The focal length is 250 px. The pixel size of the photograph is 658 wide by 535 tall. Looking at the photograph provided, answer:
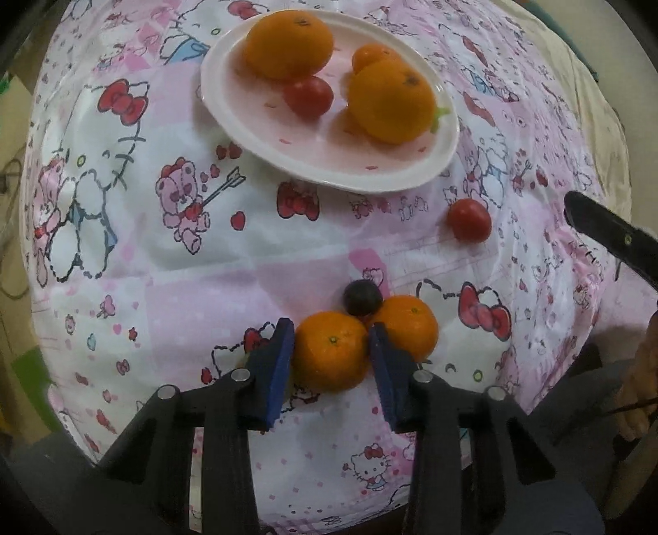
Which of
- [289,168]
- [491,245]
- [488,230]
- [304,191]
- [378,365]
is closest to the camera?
[378,365]

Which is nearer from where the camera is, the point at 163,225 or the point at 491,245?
the point at 163,225

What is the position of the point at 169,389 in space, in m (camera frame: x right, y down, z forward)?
(-0.053, 0.041, 0.063)

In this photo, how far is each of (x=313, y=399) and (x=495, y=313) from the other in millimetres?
151

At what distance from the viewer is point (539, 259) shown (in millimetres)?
205

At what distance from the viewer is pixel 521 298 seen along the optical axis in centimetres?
17.8

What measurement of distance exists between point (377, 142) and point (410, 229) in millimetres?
67

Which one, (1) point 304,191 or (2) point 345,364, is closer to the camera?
(2) point 345,364

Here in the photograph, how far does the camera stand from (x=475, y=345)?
0.157m

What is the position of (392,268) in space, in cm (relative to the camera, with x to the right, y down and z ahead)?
(4.0, 0.3, 16.0)

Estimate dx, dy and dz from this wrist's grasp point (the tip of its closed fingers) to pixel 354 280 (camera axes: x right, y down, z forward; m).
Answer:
(0.015, -0.025, 0.020)

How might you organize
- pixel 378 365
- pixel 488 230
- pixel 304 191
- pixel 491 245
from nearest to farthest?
pixel 378 365 < pixel 304 191 < pixel 488 230 < pixel 491 245

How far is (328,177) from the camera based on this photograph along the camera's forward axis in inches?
5.10

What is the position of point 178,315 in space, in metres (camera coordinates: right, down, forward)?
(-0.079, 0.026, 0.112)

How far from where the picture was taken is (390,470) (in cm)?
11.9

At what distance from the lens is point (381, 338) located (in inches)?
4.18

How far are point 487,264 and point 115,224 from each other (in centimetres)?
26.4

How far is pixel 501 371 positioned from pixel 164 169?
10.64 inches

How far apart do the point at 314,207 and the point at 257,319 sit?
7.1cm

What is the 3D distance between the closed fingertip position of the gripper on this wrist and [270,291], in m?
0.038

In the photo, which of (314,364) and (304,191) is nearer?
(314,364)

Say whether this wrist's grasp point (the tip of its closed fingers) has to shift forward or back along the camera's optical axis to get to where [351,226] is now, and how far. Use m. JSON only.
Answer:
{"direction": "forward", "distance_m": 0.021}

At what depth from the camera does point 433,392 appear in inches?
2.67

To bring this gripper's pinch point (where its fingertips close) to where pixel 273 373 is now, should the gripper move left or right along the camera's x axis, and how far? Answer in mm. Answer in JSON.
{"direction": "left", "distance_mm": 20}

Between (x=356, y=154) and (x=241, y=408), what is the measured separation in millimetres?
158

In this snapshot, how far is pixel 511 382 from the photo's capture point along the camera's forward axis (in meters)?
0.163

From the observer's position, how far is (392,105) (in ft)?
0.427
